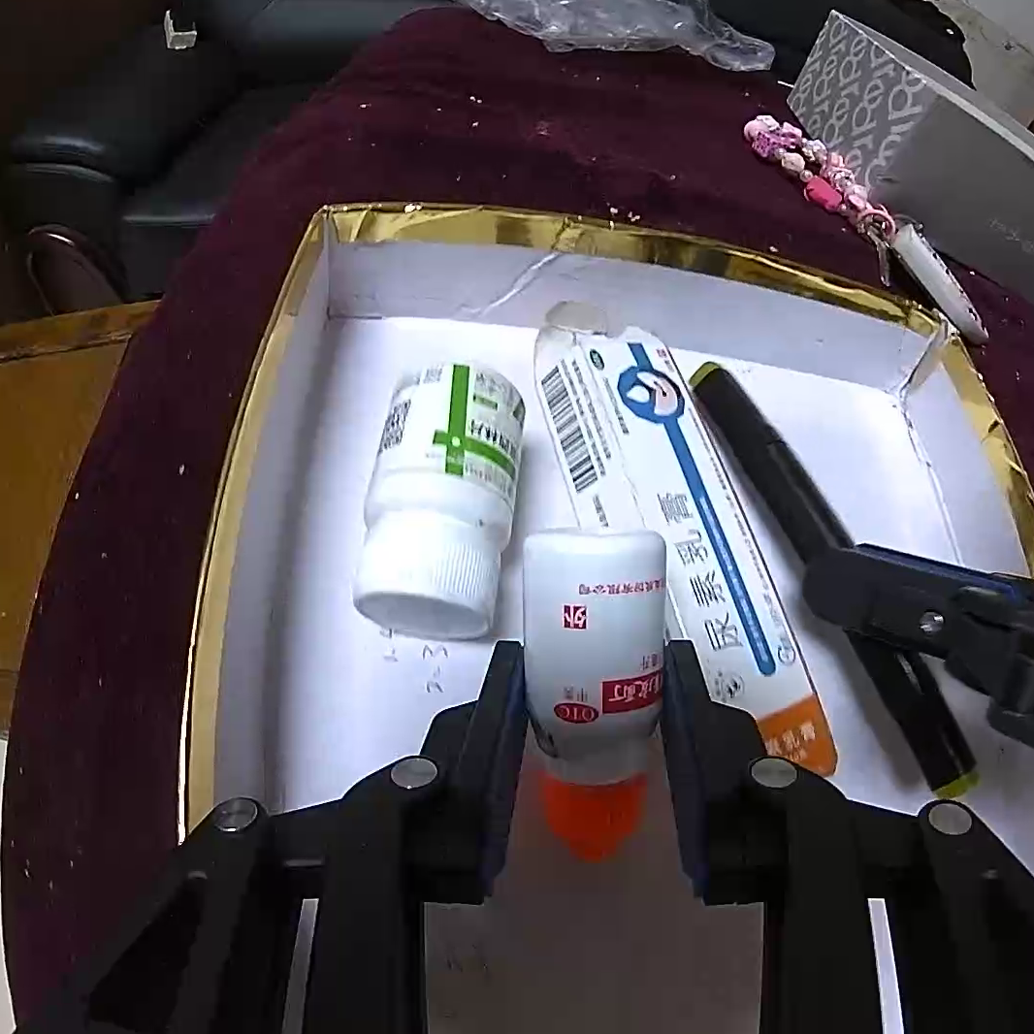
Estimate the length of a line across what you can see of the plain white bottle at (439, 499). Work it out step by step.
Actual size ~ 3.1 cm
Opposite edges: (367, 490), (512, 509)
Apparent size = sqrt((512 - 367)**2 + (509 - 490)**2) = 146 px
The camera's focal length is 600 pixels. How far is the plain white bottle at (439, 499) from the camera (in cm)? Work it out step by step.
Distance = focal length * actual size / apparent size = 600 * 3.1 / 146 = 12.7 cm
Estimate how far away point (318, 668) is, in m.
0.122
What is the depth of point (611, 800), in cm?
10.7
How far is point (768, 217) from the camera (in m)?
0.266
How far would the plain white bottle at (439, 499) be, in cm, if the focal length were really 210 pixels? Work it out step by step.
Distance = focal length * actual size / apparent size = 210 * 3.1 / 146 = 4.5 cm
